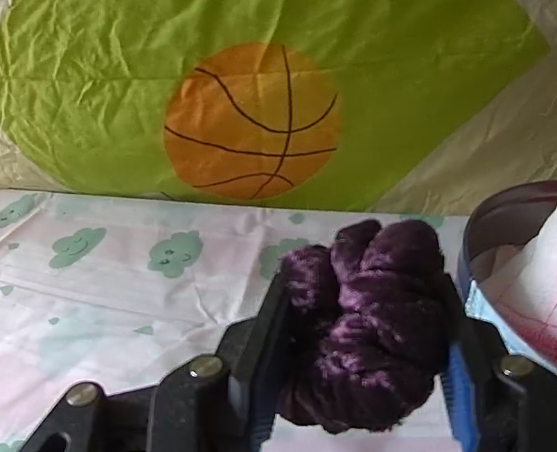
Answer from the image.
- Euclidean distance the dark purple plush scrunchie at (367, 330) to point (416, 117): 27.4 cm
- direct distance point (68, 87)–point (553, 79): 42.8 cm
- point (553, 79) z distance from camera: 29.1 cm
